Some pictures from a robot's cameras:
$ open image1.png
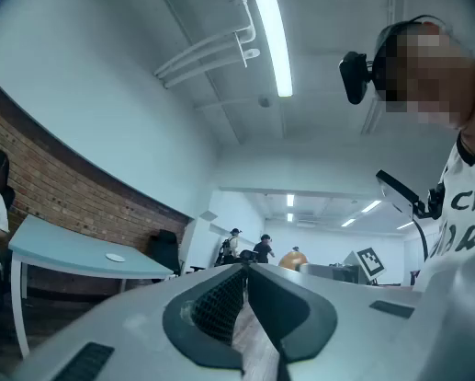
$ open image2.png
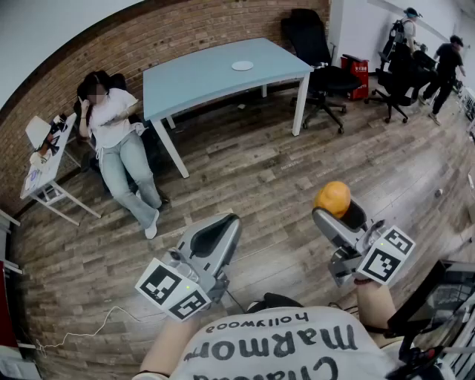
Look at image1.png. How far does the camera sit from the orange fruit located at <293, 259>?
0.22 meters
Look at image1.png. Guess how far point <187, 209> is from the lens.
2.26 meters
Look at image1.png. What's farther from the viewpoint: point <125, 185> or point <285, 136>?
Point <285, 136>
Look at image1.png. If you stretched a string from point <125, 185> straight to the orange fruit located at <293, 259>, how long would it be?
1.87 meters
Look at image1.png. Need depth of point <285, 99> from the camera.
2.05 meters
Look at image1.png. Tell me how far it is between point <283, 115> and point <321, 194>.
1.47 meters
